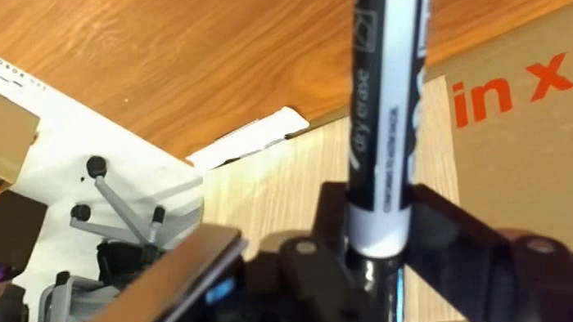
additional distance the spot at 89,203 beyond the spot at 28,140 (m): 0.60
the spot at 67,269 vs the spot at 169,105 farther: spot at 67,269
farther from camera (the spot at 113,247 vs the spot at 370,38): spot at 113,247
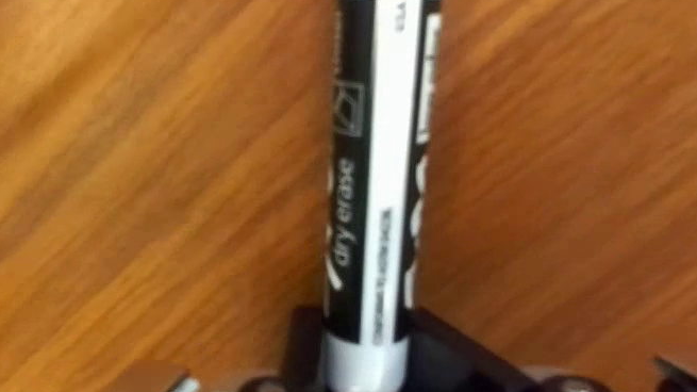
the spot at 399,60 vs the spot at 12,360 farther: spot at 12,360
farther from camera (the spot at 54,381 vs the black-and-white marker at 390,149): spot at 54,381
